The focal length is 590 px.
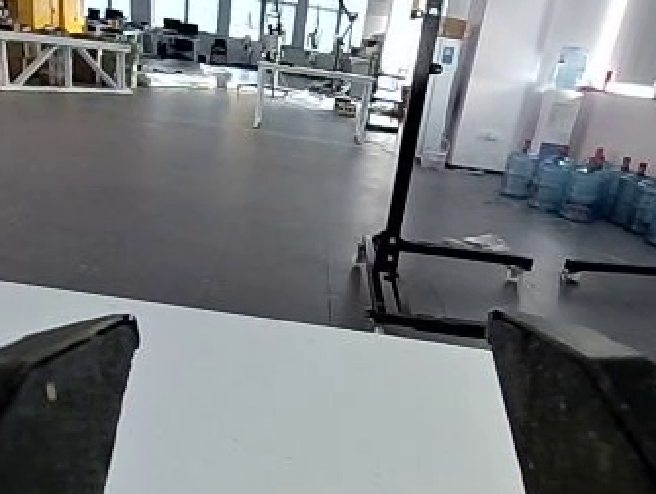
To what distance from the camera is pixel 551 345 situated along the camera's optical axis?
81 mm

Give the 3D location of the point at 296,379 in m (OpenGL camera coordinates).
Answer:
(-0.020, -0.085, -0.374)

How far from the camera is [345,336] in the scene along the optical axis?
0.440 meters

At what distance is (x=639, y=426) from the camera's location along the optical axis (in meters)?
0.064

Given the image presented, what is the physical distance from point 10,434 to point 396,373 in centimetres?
35.6

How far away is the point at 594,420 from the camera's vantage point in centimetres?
6.9

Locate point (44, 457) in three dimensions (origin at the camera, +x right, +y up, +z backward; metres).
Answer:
(-0.034, -0.025, -0.068)

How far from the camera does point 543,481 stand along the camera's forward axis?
8.1cm

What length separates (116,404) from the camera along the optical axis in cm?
9.1

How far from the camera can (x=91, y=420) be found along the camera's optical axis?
0.082 m

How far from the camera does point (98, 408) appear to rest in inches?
3.32

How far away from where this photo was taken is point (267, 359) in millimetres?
392

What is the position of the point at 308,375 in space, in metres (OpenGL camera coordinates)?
(-0.013, -0.084, -0.381)
